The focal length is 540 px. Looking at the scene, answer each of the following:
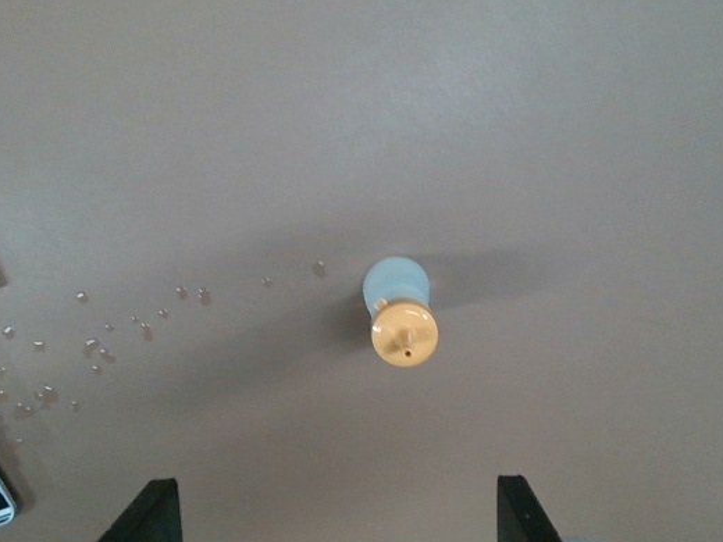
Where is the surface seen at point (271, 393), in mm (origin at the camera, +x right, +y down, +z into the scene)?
(-102, 140, 610)

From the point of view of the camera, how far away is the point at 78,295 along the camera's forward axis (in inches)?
23.20

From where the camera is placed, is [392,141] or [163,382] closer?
[392,141]

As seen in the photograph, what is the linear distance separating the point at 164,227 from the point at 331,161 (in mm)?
189

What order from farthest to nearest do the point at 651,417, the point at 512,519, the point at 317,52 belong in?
the point at 651,417, the point at 317,52, the point at 512,519

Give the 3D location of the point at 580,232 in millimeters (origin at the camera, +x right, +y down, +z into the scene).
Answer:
(233, -41, 567)

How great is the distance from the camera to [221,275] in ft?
1.91

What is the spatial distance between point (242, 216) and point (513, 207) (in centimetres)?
28.4

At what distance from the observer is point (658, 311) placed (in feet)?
1.91

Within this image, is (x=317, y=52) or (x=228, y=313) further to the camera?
(x=228, y=313)

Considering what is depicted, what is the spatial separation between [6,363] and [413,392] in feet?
1.51

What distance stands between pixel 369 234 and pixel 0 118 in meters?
0.39

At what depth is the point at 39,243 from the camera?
578mm

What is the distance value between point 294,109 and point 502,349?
34.0cm

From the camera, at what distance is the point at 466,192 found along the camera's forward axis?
0.56m

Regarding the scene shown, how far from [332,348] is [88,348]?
0.27m

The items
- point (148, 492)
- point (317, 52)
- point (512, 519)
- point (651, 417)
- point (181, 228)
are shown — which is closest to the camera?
point (512, 519)

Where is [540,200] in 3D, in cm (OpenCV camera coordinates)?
(18.7, -7.3, 56.0)

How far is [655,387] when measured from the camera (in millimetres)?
602

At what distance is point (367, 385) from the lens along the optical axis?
1.989 feet

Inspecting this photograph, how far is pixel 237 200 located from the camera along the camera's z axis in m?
0.56

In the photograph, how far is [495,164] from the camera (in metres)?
0.55
